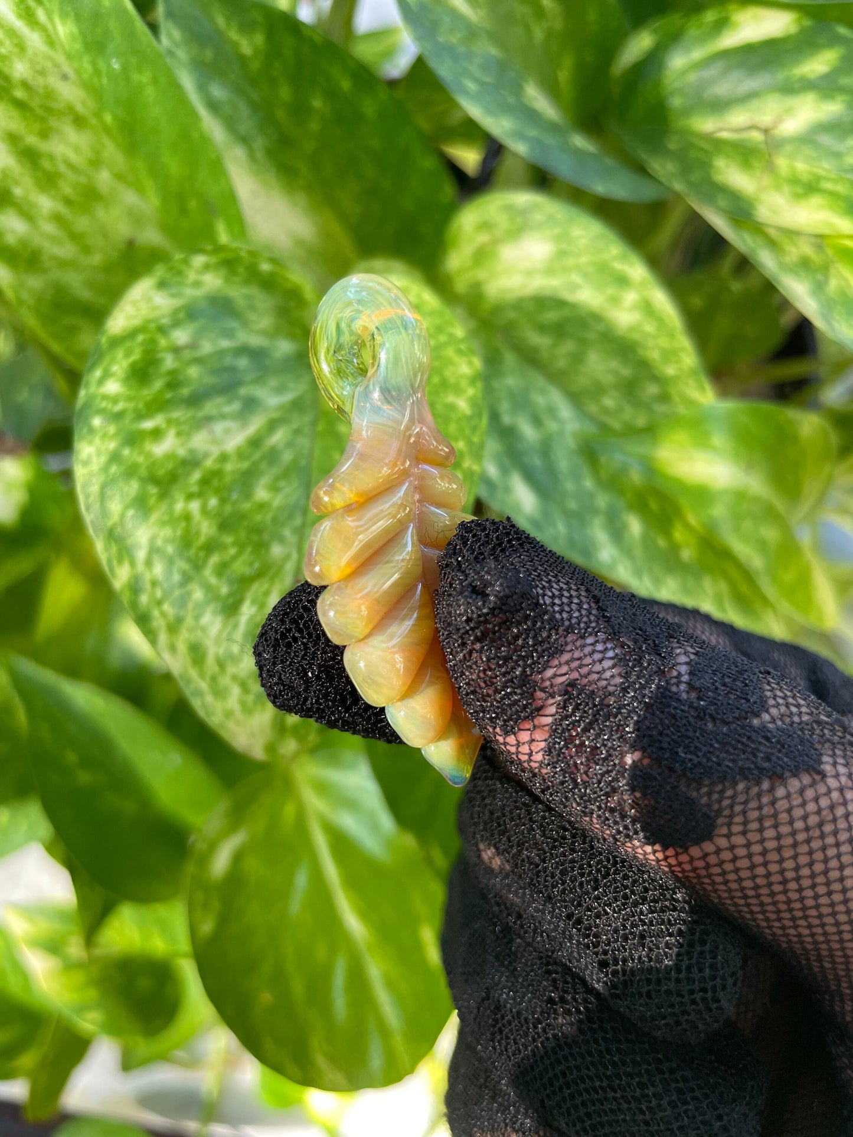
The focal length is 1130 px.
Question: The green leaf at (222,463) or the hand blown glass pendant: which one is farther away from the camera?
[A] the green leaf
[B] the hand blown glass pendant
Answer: [A]

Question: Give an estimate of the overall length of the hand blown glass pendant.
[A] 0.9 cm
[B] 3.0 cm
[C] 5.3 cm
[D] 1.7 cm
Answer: [C]

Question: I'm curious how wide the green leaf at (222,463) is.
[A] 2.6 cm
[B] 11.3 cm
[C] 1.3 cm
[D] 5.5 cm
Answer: [D]

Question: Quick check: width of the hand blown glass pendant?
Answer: 1.5 cm.

